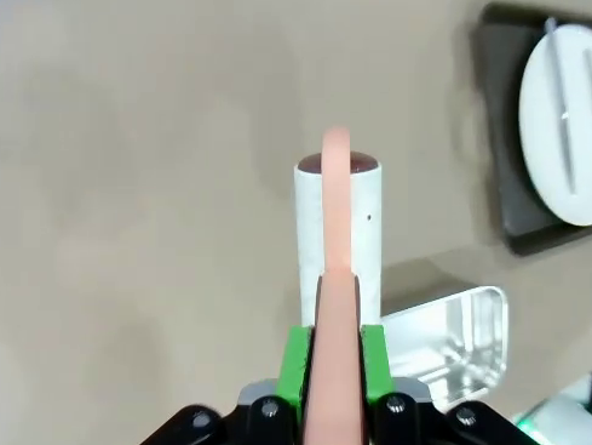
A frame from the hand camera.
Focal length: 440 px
What's the depth to the roller at [340, 229]? Give it in cm. No need to be exact. Tell me briefly.
Answer: The roller at [340, 229] sits 17 centimetres from the camera.
What's the depth to the point at [189, 103]? Give it in cm. No need to be exact. Tell me briefly.
Answer: The point at [189, 103] sits 36 centimetres from the camera.
What's the depth to the point at [260, 165]? Give it in cm. No need to be exact. Tell me briefly.
Answer: The point at [260, 165] sits 39 centimetres from the camera.
What's the depth to the point at [413, 286]? Give it in cm. No need to be exact. Tell me briefly.
Answer: The point at [413, 286] sits 45 centimetres from the camera.
What's the depth to the point at [10, 102]? Give it in cm. No need to be exact. Tell me briefly.
Answer: The point at [10, 102] sits 32 centimetres from the camera.
What's the depth to the point at [78, 298]? Give it in cm. No need to be exact. Tell me briefly.
Answer: The point at [78, 298] sits 36 centimetres from the camera.
